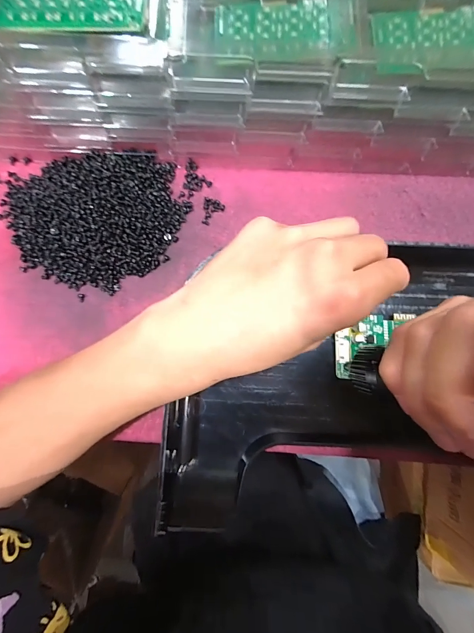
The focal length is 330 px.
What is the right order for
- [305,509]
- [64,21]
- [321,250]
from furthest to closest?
1. [305,509]
2. [64,21]
3. [321,250]

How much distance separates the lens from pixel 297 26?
0.694 feet

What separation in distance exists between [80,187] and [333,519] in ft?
1.371

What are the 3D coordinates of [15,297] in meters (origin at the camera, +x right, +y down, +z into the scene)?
(-0.171, -0.015, 0.242)

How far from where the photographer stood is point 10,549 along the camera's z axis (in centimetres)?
21.0

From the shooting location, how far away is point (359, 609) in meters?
0.278

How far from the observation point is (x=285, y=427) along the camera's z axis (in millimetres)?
248

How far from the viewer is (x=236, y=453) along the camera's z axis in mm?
242

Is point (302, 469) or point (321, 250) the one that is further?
point (302, 469)

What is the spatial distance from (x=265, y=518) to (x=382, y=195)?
0.342 m

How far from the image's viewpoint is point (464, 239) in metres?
0.277

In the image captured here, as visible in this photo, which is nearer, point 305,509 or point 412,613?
point 412,613

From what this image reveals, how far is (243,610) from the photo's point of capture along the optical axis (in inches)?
10.37

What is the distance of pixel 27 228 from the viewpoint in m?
0.240

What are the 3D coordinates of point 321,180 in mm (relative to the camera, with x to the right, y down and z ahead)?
(72, -117, 274)

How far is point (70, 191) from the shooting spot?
229 mm

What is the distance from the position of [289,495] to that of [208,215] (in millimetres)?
325

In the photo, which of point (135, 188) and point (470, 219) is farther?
point (470, 219)

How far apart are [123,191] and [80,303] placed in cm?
9.3

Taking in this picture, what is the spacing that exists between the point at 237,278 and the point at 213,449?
13.8 centimetres

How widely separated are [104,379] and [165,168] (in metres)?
0.178

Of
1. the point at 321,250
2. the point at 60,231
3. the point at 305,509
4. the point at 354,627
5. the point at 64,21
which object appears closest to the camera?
the point at 321,250

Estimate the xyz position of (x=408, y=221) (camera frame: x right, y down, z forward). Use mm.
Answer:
(142, -80, 275)
